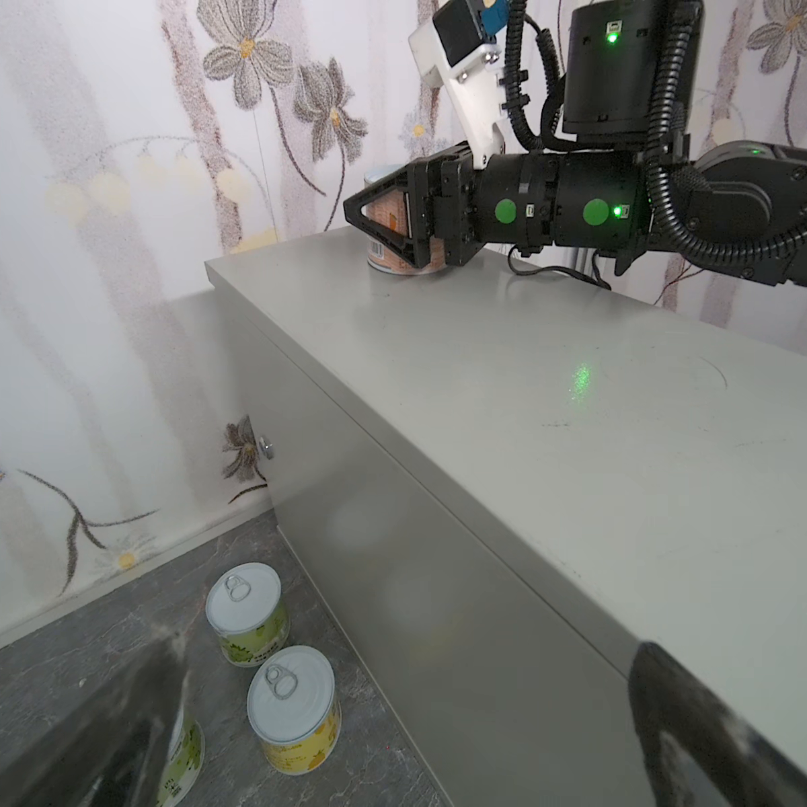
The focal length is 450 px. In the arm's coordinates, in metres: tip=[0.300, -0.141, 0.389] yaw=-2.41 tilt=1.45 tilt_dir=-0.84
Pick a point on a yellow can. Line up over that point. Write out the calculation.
Yellow can: pixel (296, 718)
Going straight down, the gripper lands at: (404, 732)
Error right in the picture ~ -0.098 m
Error up in the picture ~ 0.127 m
Picture right, in the arm's axes = (cos(yaw), sin(yaw)) = (cos(-2.41), sin(-2.41)) = (-0.744, -0.668)
Picture up, in the arm's axes = (-sin(yaw), cos(yaw)) = (0.668, -0.744)
Move = error right * picture right + error up * picture up = -0.098 * (-0.744, -0.668) + 0.127 * (0.668, -0.744) = (0.158, -0.029) m
New position = tip + move = (0.300, -0.141) + (0.158, -0.029) = (0.458, -0.170) m
Length of the move = sqrt(0.158**2 + (-0.029)**2) = 0.161 m
Lined up before the move (within 0.02 m)? 0.161 >= 0.02, so no
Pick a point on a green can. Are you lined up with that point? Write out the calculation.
Green can: pixel (247, 612)
Going straight down, the gripper lands at: (404, 732)
Error right in the picture ~ -0.164 m
Error up in the picture ~ 0.220 m
Picture right, in the arm's axes = (cos(yaw), sin(yaw)) = (cos(-2.41), sin(-2.41)) = (-0.744, -0.668)
Picture up, in the arm's axes = (-sin(yaw), cos(yaw)) = (0.668, -0.744)
Move = error right * picture right + error up * picture up = -0.164 * (-0.744, -0.668) + 0.220 * (0.668, -0.744) = (0.269, -0.054) m
New position = tip + move = (0.300, -0.141) + (0.269, -0.054) = (0.569, -0.195) m
Length of the move = sqrt(0.269**2 + (-0.054)**2) = 0.274 m
Lined up (within 0.02 m)? 0.274 >= 0.02, so no
